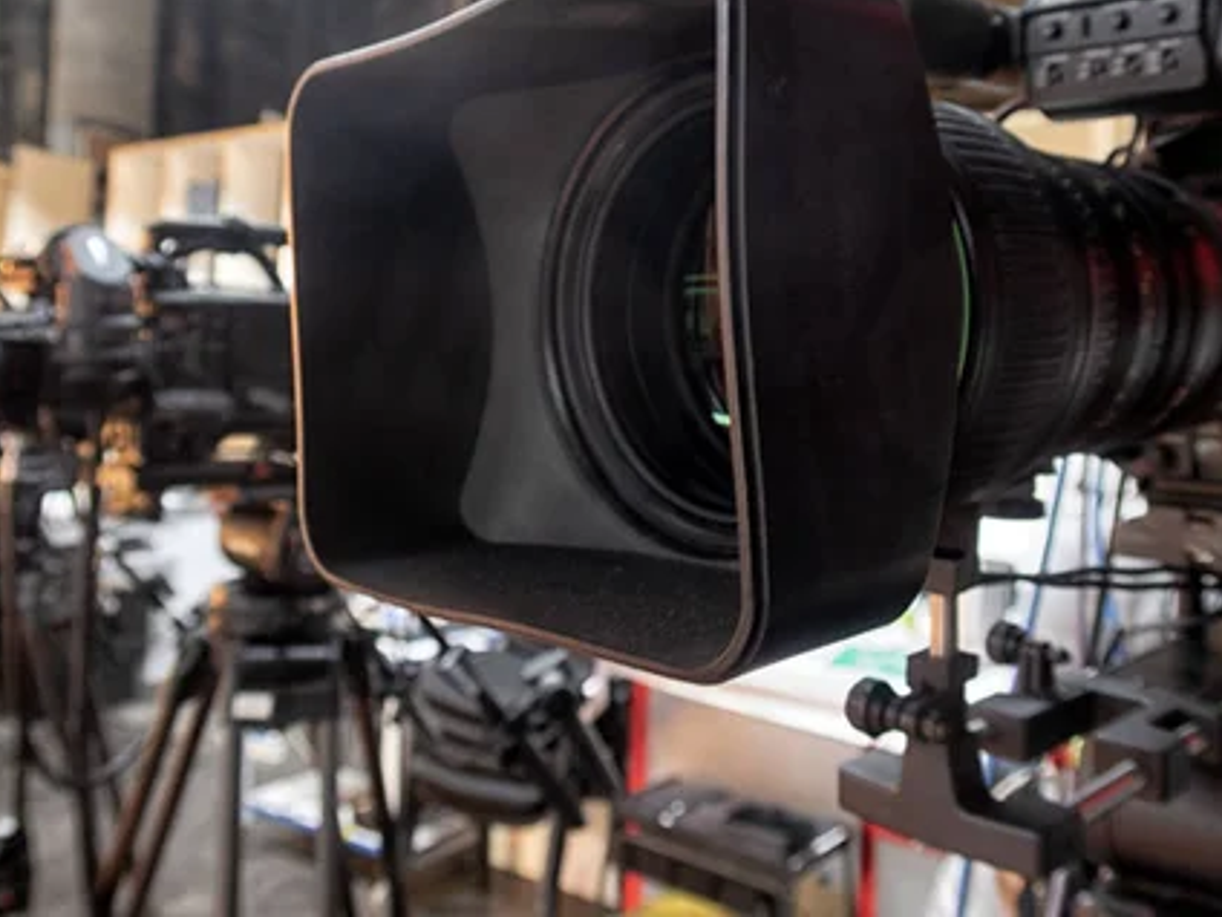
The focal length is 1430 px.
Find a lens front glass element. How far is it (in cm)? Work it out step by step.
Location: (647, 318)
Edges: (635, 105), (670, 543)
Span in pixels = sqrt((670 - 635)**2 + (543 - 105)**2) = 439 px
Physical span ~ 10.6 cm
Distance from the camera = focal length * physical span / span in pixels = 1430 * 10.6 / 439 = 34.5 cm
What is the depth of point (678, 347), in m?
0.343
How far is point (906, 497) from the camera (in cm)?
25.5
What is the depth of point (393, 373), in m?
0.357
